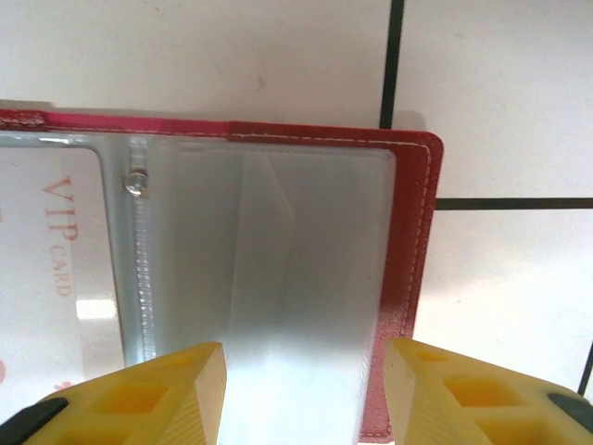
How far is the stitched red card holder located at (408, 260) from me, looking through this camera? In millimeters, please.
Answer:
108
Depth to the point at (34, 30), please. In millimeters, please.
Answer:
82
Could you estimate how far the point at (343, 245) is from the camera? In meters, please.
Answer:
0.103
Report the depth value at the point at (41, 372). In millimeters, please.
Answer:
98
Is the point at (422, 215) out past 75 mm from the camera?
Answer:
yes
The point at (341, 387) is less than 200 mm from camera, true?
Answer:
yes
